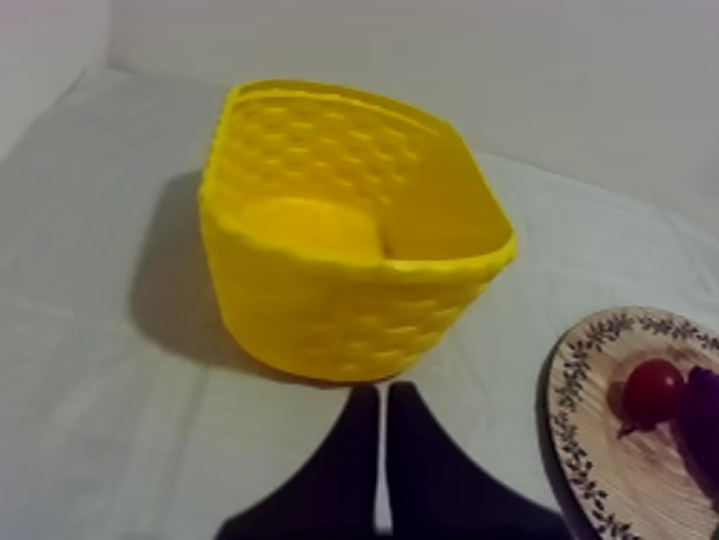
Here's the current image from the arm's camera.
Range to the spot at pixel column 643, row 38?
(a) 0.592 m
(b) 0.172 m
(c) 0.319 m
a
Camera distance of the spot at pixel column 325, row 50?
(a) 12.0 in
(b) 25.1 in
b
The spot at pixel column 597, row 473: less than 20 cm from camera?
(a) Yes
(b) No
b
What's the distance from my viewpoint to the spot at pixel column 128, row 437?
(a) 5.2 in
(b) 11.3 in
b
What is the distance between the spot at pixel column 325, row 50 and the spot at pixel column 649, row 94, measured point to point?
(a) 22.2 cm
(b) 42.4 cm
b
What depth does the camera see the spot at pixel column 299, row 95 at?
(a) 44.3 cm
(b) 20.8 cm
a
